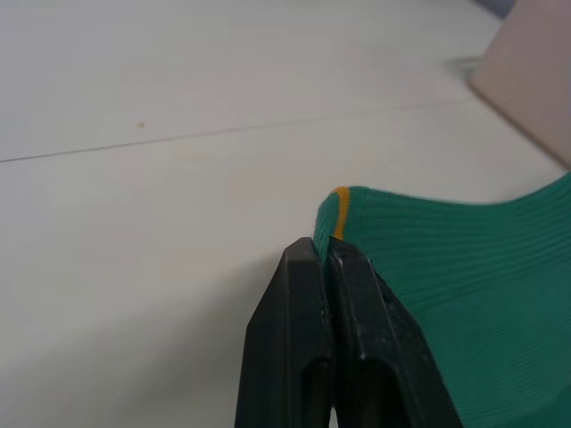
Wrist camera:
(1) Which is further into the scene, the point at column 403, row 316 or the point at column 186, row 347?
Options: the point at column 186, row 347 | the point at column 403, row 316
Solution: the point at column 186, row 347
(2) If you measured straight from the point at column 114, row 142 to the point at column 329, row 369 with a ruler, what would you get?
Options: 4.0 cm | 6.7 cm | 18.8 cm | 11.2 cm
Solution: 18.8 cm
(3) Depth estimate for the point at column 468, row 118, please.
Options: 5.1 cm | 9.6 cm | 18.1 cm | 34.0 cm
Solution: 34.0 cm
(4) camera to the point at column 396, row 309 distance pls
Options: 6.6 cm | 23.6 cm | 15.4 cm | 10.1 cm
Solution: 6.6 cm
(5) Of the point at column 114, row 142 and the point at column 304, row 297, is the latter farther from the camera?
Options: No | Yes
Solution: No
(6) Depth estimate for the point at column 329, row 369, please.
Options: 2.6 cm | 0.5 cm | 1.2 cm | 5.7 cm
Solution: 5.7 cm
